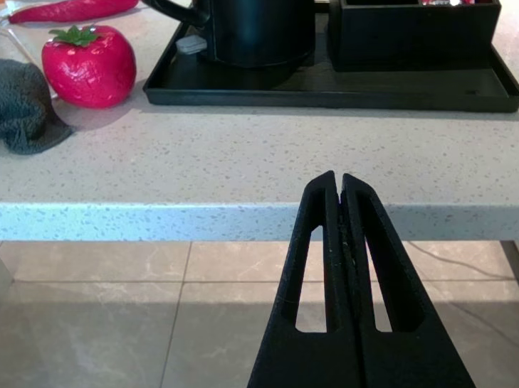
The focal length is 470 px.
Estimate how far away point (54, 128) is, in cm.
40.5
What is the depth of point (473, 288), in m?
1.42
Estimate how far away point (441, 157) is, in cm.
39.2
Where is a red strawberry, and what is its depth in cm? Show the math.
Pixel: (87, 56)
Edge pixels: (89, 26), (89, 107)
Size in pixels = 107 - 26 = 81 px
Actual size ≈ 7.1 cm
Depth = focal length × actual size / size in pixels = 470 × 7.1 / 81 = 41.2 cm
